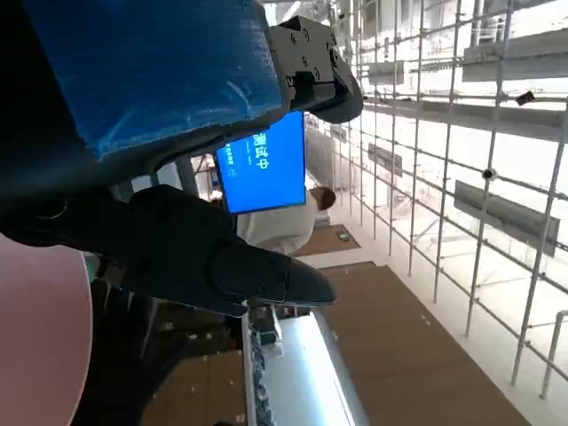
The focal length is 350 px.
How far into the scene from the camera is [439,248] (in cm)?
355.7

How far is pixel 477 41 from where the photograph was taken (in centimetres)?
266.6

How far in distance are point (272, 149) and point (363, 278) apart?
2.724 metres

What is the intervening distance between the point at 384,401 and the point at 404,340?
64.7 centimetres

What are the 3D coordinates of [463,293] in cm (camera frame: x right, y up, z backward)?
(169.7, -73.1, -324.6)

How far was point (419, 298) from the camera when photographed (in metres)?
3.387

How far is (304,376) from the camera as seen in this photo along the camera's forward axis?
9.106 ft

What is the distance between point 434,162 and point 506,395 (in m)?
2.099

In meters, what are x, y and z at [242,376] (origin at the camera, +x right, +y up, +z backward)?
(-0.294, -1.184, -2.544)

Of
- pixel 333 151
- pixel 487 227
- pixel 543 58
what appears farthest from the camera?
pixel 333 151

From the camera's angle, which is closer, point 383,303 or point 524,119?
point 524,119

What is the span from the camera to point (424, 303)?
3332 millimetres

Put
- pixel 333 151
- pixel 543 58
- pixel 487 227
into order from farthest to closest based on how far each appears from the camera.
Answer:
pixel 333 151 > pixel 487 227 > pixel 543 58

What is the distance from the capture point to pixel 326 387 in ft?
8.682

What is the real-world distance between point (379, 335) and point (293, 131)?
2198mm

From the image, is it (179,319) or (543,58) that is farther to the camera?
(179,319)

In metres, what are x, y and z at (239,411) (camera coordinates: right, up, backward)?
(-0.286, -1.285, -2.267)

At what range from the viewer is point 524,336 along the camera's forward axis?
8.577 feet

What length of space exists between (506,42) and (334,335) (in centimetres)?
253.6

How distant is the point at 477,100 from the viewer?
2.767 meters

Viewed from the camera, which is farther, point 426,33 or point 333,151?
point 333,151

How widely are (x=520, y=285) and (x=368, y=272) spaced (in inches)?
58.06

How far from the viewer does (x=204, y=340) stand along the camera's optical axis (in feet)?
9.642
